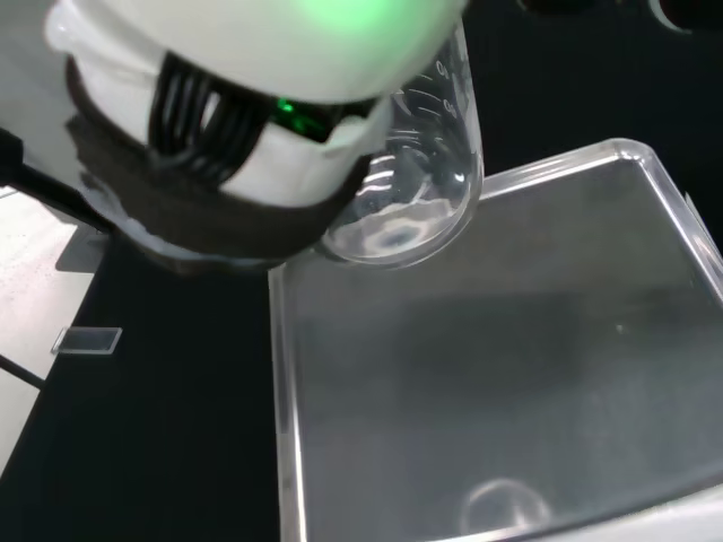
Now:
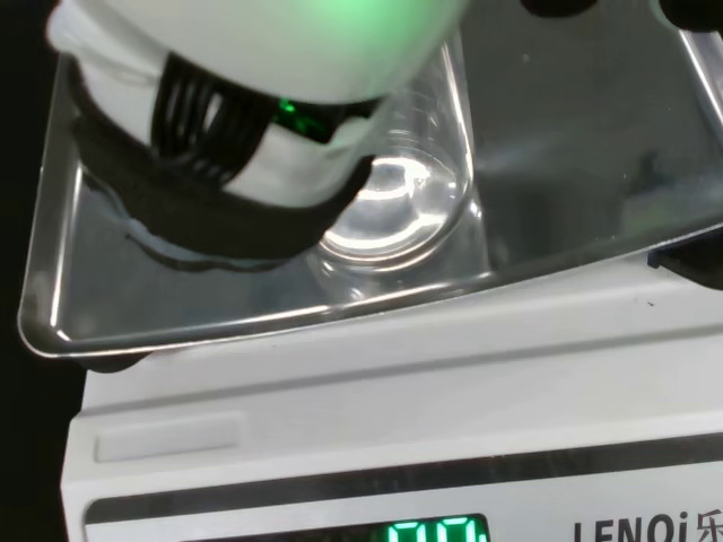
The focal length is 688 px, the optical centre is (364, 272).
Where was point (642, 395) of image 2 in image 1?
out of view
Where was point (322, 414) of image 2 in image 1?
out of view
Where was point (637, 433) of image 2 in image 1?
out of view
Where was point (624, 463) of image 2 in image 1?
out of view
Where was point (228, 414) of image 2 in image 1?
out of view
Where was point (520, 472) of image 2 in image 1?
out of view
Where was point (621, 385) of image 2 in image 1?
out of view
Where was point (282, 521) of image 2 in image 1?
out of view
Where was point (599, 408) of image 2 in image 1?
out of view
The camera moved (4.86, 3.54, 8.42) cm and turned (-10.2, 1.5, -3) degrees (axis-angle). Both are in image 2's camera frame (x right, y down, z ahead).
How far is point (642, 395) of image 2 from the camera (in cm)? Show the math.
In image 1: out of view, so can't triangulate
Depth by eye ≈ 16.2 cm
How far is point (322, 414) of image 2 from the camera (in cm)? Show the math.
In image 1: out of view, so can't triangulate
Depth by eye ≈ 17.6 cm
